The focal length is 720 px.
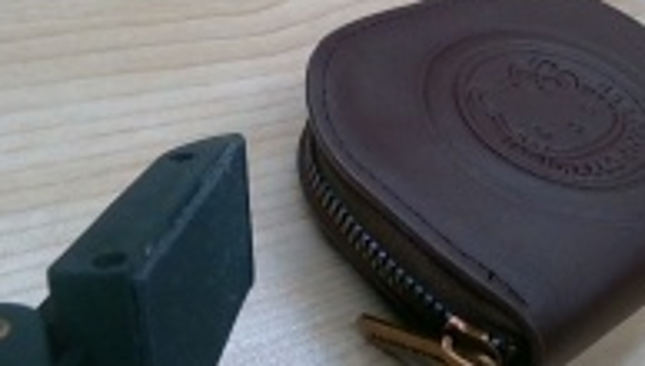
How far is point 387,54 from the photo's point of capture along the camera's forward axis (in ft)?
0.523

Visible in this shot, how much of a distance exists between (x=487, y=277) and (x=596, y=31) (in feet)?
0.299

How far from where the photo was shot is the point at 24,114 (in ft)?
0.573

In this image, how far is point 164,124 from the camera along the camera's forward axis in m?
0.178

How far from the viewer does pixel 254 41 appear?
20.2 centimetres

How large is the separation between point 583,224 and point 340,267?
0.173 ft

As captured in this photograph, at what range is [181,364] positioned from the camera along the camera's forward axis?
0.079m

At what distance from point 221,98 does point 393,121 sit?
0.058 metres

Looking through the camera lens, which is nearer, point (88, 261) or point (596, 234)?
point (88, 261)

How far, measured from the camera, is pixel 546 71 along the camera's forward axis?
0.165 m

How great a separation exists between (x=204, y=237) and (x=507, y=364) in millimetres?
63

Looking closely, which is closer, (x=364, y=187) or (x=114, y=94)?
(x=364, y=187)

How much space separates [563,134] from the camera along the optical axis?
150 millimetres

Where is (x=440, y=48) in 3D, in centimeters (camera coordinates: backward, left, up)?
(-16.4, -2.8, 3.1)

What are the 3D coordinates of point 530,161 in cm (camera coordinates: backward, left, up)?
(-14.3, -4.2, 0.4)

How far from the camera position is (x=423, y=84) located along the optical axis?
15.5 cm

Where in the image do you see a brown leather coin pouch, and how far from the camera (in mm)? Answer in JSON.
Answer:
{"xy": [507, 158], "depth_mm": 142}

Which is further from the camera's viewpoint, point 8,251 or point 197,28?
point 197,28
